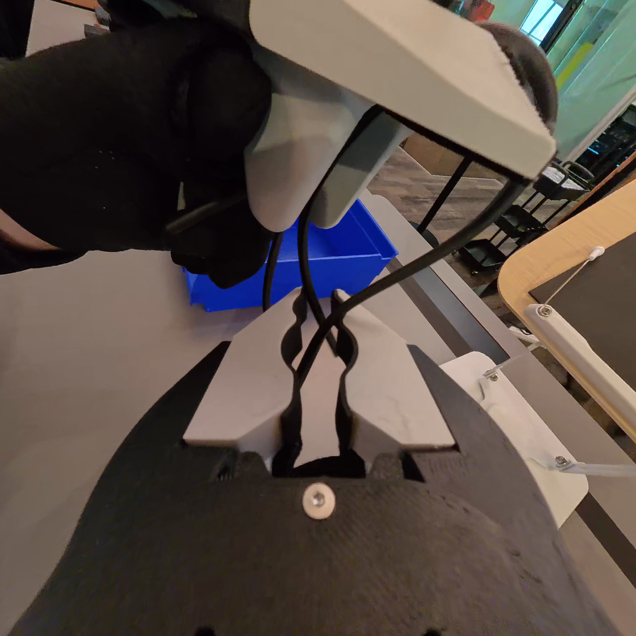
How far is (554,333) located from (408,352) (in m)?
0.271

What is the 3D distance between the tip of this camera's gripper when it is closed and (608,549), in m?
0.496

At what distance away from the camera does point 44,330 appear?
0.974 feet

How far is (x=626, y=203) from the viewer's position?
0.286 m

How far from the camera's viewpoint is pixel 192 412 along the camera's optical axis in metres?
0.070

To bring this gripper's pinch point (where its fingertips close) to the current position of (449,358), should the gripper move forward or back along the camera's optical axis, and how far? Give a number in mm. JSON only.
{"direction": "forward", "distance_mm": 294}

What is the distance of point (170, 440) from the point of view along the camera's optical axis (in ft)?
0.208

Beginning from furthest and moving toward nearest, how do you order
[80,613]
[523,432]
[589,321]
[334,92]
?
[523,432]
[589,321]
[334,92]
[80,613]

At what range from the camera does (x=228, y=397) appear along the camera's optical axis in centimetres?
7.4

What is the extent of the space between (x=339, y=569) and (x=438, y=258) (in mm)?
88

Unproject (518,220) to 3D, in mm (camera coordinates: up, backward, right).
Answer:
(673, -1835, 1379)

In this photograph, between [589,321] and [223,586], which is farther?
[589,321]

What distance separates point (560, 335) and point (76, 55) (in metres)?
0.368

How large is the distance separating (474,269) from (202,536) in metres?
2.269

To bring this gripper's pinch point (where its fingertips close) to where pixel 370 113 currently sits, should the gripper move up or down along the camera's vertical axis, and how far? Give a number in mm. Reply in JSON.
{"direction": "up", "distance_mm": 43}

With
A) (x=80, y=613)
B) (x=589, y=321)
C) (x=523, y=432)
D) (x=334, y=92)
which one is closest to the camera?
(x=80, y=613)

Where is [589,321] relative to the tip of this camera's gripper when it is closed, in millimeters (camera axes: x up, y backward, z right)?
(-18, -115, 271)

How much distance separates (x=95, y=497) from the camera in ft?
0.175

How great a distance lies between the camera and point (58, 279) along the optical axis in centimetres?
33.8

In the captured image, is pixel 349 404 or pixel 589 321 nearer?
pixel 349 404

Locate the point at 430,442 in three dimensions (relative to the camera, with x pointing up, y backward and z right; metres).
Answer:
(-0.030, -0.064, 0.027)

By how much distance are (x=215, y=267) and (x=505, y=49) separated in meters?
0.120

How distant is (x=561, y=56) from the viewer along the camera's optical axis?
3.411 metres

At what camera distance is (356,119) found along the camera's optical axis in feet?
0.208

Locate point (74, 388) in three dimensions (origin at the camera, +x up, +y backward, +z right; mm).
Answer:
(-72, -273, -249)

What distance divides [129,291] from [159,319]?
62 millimetres

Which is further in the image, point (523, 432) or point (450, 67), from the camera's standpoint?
point (523, 432)
